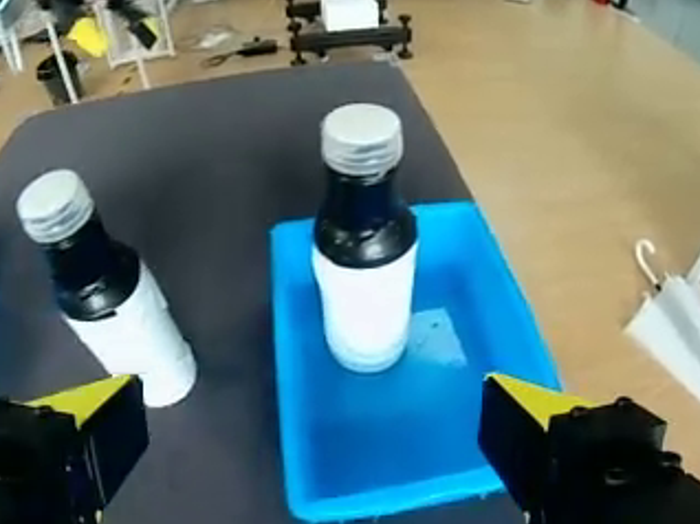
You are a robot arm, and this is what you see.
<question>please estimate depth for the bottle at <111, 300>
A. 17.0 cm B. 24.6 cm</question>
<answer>B.</answer>
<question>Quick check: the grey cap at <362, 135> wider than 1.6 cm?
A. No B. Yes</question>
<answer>B.</answer>
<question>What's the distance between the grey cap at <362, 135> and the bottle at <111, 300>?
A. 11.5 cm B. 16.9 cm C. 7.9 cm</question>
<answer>B.</answer>
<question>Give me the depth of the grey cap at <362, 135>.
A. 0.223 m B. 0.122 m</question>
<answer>A.</answer>
